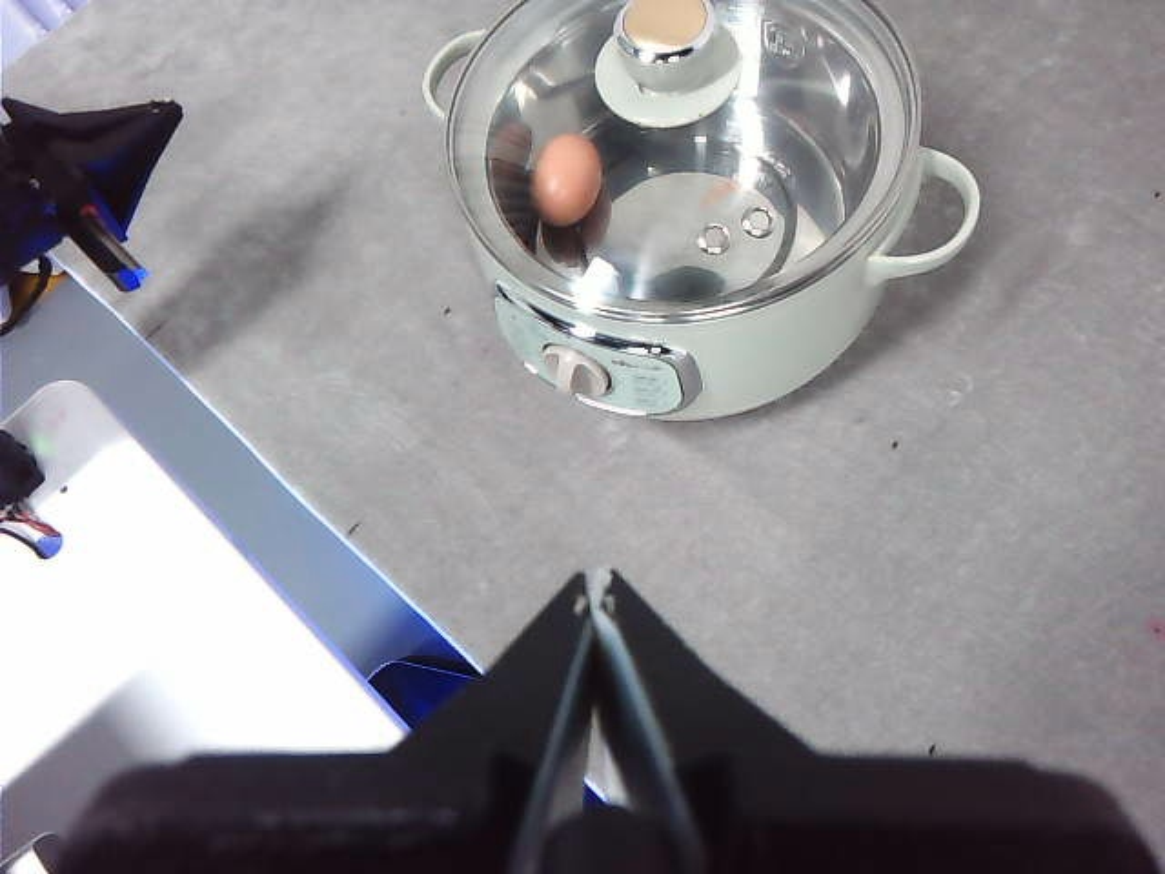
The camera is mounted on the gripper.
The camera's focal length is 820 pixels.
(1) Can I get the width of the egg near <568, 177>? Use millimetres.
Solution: About 41 millimetres
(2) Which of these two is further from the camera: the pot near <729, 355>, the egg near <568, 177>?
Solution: The egg
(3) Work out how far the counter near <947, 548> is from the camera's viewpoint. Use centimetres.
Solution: About 45.3 centimetres
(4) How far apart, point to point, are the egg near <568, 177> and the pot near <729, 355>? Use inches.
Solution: About 5.9 inches
